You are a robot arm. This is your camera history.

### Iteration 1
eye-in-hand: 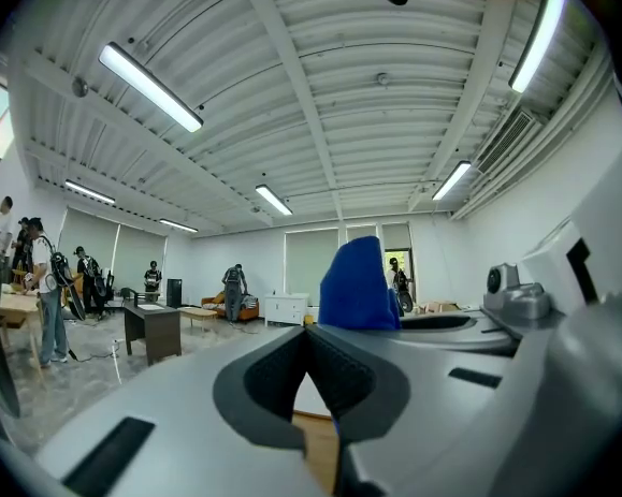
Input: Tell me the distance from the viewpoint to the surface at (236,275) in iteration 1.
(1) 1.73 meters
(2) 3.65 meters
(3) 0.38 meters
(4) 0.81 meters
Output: 2

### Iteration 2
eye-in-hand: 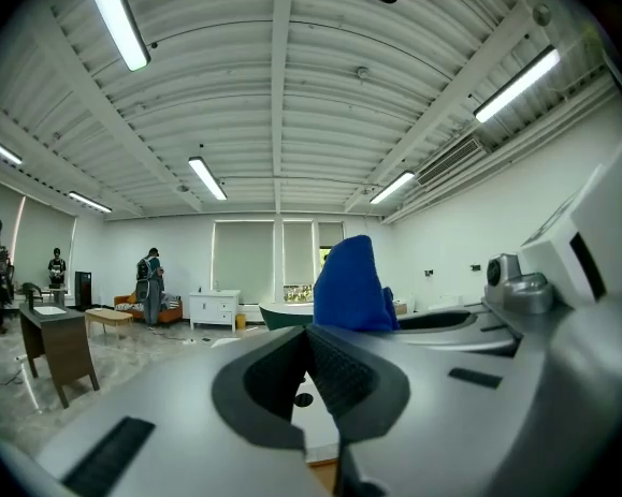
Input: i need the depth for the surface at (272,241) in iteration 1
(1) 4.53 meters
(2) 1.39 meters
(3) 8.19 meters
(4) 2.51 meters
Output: 1
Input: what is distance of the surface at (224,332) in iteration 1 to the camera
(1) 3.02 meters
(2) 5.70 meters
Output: 1
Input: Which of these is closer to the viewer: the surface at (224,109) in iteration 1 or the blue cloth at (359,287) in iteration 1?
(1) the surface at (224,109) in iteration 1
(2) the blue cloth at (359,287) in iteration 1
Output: 2
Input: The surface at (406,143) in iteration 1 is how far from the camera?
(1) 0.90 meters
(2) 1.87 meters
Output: 2
